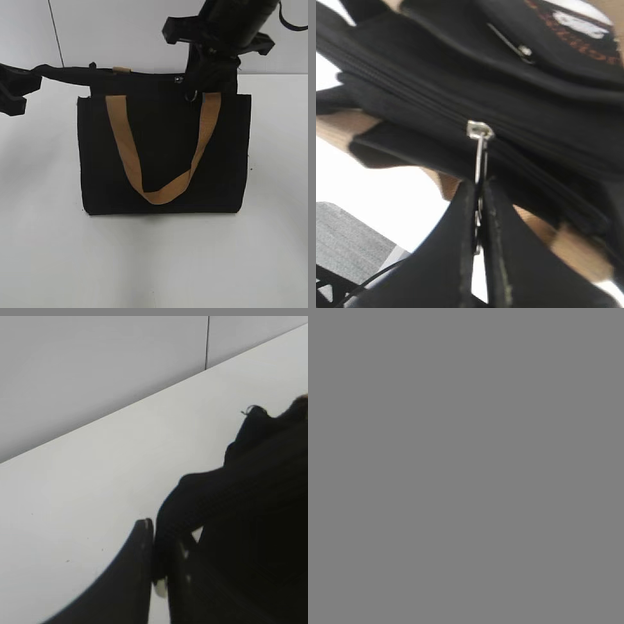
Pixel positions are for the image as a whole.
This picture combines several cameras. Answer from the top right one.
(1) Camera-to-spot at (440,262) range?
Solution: 0.071 m
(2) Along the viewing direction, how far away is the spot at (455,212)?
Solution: 0.094 m
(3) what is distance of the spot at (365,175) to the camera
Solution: 0.395 m
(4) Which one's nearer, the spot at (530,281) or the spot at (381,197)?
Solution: the spot at (530,281)
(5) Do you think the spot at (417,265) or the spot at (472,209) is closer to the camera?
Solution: the spot at (417,265)
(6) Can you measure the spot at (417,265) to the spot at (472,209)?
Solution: 0.029 m
